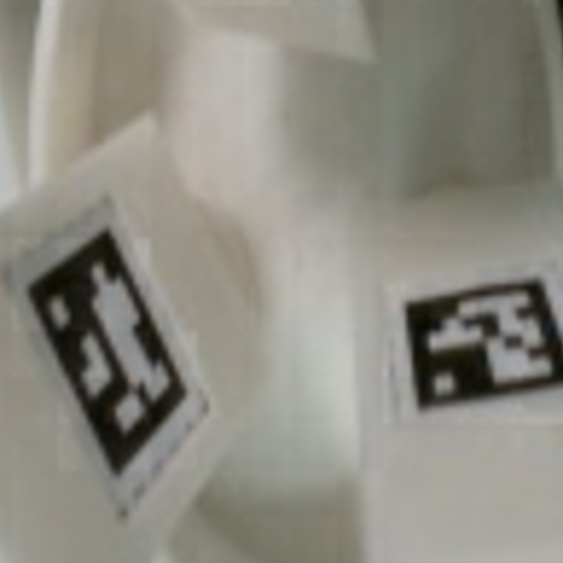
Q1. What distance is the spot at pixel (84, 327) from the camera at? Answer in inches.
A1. 5.6 inches

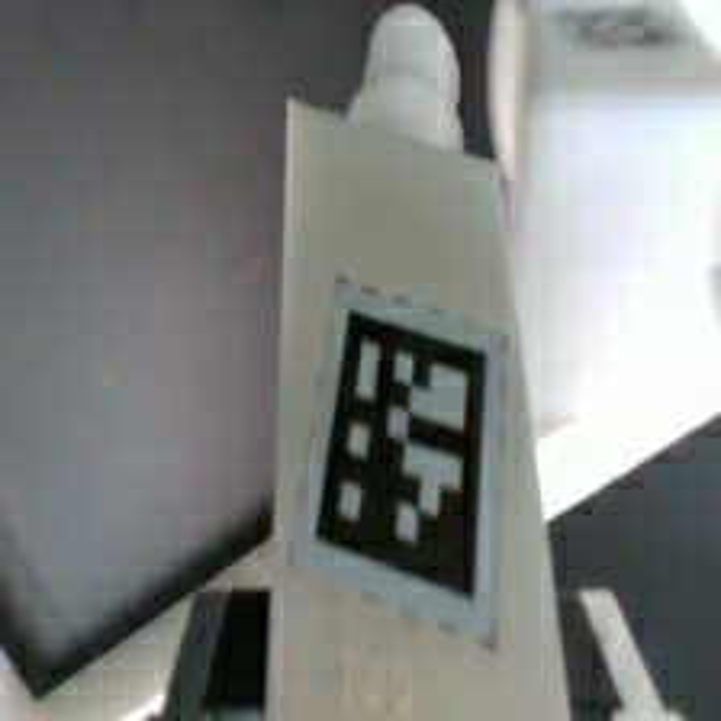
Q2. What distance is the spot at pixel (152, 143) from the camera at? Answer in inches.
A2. 6.8 inches

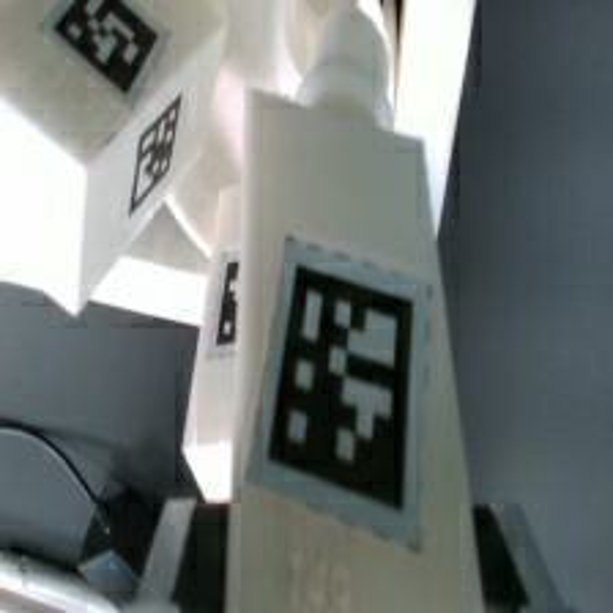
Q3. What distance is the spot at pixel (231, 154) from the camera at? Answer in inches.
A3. 7.6 inches

